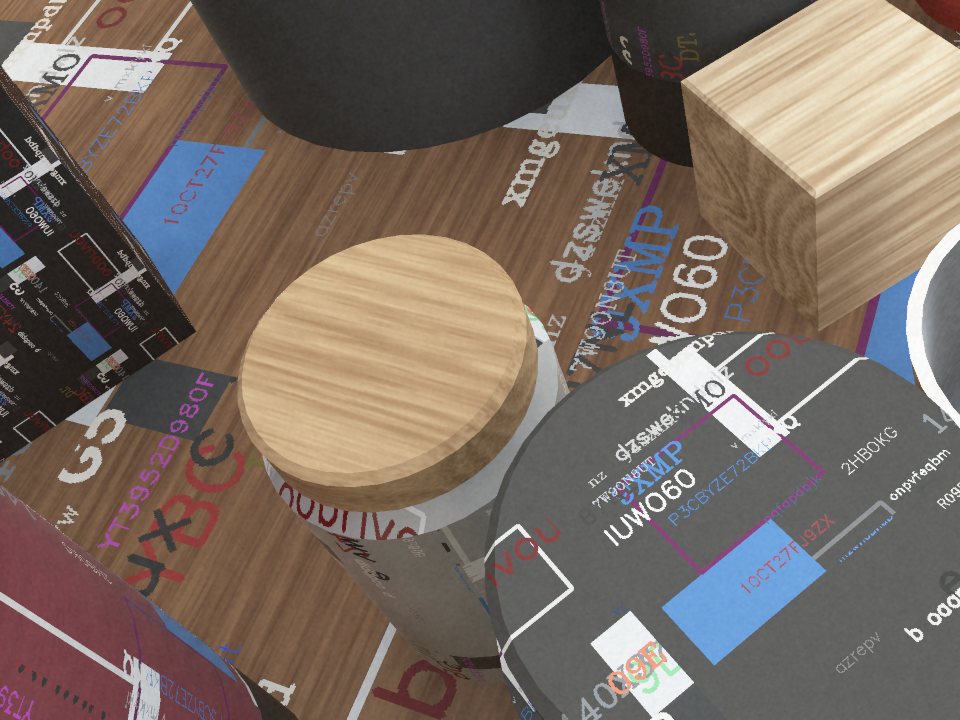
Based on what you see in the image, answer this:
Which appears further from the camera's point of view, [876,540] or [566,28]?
[566,28]

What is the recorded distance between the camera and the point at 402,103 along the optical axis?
16.25 inches

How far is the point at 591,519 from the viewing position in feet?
0.496

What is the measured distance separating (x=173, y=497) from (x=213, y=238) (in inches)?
4.59

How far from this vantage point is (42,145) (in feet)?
1.080

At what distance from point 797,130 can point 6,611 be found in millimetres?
231

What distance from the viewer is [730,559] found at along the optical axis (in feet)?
0.468

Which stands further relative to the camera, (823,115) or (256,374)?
(823,115)

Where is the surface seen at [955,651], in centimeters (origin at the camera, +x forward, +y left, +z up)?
(12.9, -5.6, -3.4)

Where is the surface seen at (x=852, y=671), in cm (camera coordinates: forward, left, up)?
(13.1, -4.5, -3.7)

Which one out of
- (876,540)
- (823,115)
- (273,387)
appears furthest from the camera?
(823,115)

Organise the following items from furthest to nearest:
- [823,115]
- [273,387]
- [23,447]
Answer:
1. [23,447]
2. [823,115]
3. [273,387]

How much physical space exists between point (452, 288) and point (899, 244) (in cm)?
16.1

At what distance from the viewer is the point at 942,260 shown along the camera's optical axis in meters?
0.236

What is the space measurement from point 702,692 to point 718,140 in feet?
0.731

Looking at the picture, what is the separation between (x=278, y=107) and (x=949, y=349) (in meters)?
0.286

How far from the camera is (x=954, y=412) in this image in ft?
0.706

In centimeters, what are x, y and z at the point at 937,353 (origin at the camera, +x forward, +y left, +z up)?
(25.0, -10.5, 0.1)

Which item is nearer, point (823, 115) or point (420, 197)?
point (823, 115)

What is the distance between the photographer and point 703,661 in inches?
5.36

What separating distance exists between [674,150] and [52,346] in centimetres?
22.7

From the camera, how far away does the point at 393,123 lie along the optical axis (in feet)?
1.385

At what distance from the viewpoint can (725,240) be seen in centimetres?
36.7
